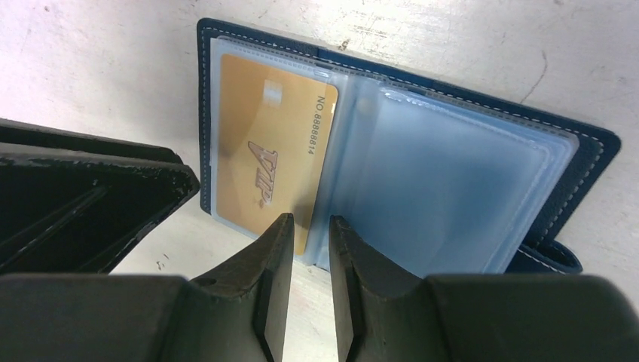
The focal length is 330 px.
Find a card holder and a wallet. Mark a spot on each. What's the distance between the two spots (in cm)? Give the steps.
Card holder: at (597, 142), depth ≈ 9.9 cm
Wallet: at (536, 160), depth ≈ 9.6 cm
Gap across the image ≈ 2.2 cm
Depth gap = 9.9 − 9.6 = 0.3 cm
Straight-line distance = √(gap across the image² + depth gap²) = √(2.2² + 0.3²) = 2.2 cm
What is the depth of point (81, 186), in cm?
10.7
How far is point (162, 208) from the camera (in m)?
0.132
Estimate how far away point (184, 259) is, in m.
0.228
